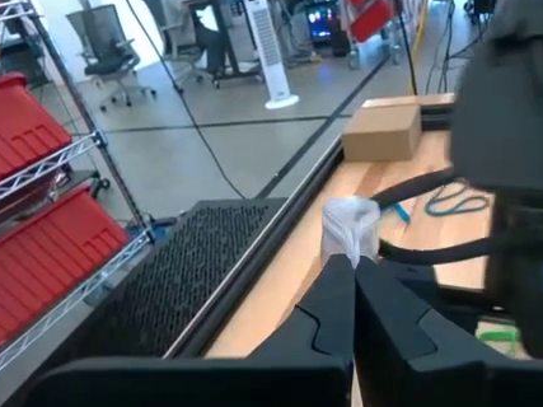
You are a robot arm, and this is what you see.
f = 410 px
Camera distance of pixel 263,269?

Maybe 47.5 cm.

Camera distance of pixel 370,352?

Maybe 7.9 cm.

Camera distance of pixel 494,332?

Maybe 31.6 cm.

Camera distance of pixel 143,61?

Maybe 475.4 cm.

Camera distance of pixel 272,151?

Maybe 278.5 cm.

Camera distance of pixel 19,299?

Maybe 109.1 cm.

